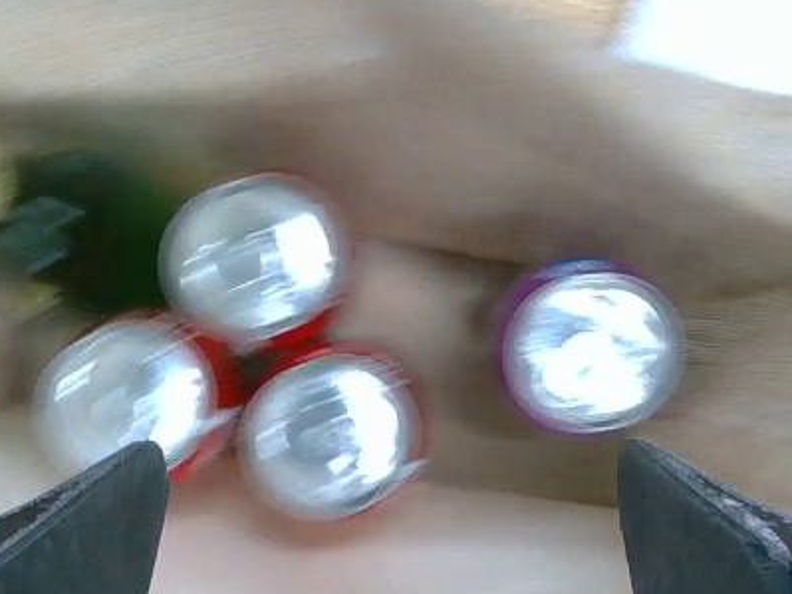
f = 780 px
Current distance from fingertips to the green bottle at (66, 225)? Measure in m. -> 0.150 m
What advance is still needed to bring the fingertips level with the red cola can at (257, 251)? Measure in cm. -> 11.2 cm
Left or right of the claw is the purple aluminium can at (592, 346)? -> Right
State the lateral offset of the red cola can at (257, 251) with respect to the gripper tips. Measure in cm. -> 4.4 cm to the left
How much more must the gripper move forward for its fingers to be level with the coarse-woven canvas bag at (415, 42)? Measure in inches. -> 4.0 in
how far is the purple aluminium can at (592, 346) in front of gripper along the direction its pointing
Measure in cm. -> 8.7 cm
